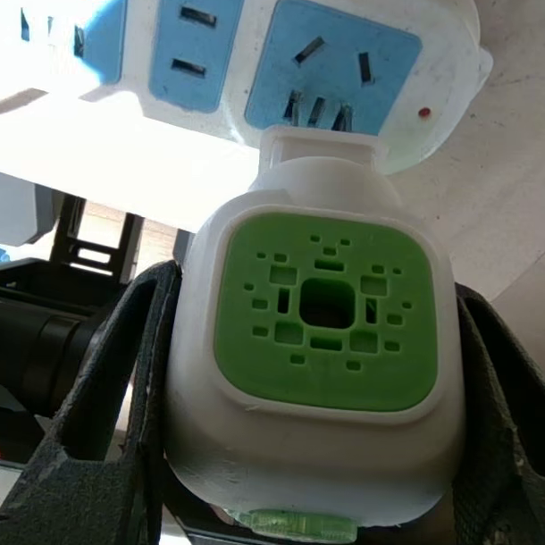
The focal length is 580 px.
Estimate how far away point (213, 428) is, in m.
0.095
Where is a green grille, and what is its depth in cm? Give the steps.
Pixel: (326, 306)
Edge pixels: (219, 300), (435, 325)
Span in pixels = sqrt((435 - 219)**2 + (325 - 300)**2) = 217 px
True span ~ 3.8 cm
Distance = focal length * true span / span in pixels = 580 * 3.8 / 217 = 10.2 cm
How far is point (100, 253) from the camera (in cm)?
79.3
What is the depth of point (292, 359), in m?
0.099
